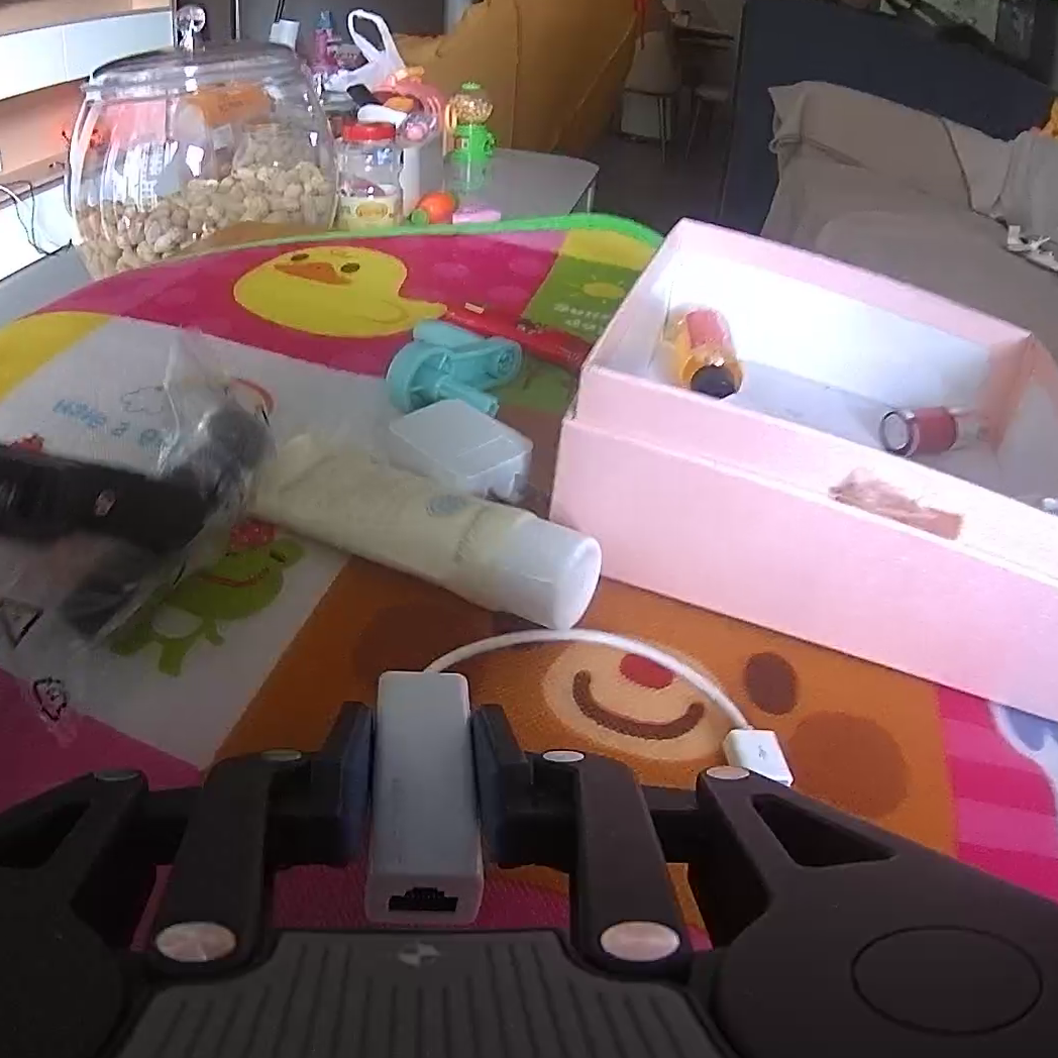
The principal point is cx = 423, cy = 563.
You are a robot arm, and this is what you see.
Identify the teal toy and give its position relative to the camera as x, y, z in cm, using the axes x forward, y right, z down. (29.6, 1.2, -7.1)
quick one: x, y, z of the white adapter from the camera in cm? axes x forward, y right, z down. (11.1, 0.1, 4.0)
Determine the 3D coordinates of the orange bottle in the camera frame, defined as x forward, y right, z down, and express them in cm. (30.7, 12.7, -8.3)
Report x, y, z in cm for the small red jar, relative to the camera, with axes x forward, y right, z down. (28.5, 23.7, -5.4)
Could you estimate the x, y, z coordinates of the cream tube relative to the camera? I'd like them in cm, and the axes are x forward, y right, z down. (22.0, -0.3, -0.7)
